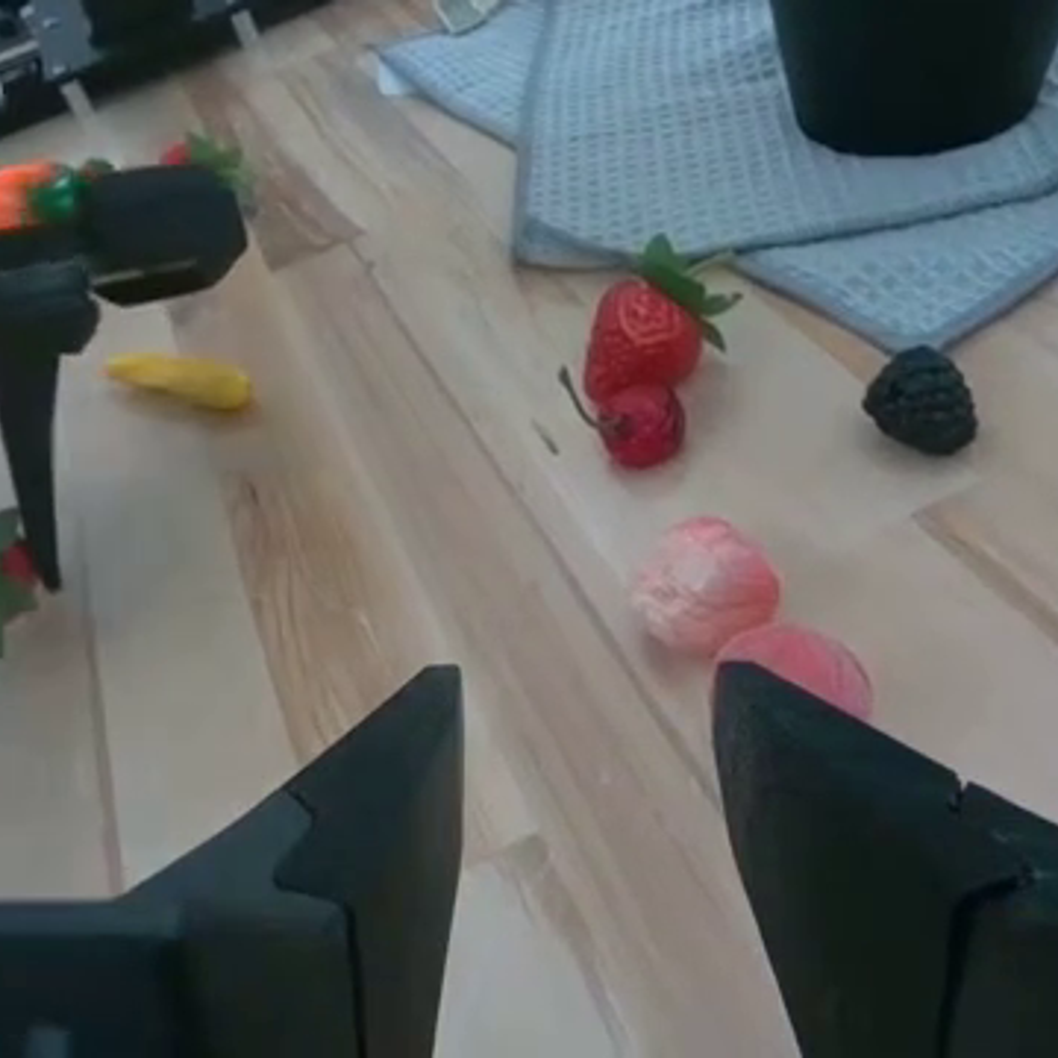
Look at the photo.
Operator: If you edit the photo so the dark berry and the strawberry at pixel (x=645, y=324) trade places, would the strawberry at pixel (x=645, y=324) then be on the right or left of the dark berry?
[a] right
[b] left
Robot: [a] right
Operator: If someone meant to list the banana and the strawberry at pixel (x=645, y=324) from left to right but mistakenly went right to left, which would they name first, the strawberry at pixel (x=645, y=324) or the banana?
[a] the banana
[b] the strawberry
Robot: [b] the strawberry
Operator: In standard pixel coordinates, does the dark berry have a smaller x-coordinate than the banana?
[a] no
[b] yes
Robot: [a] no
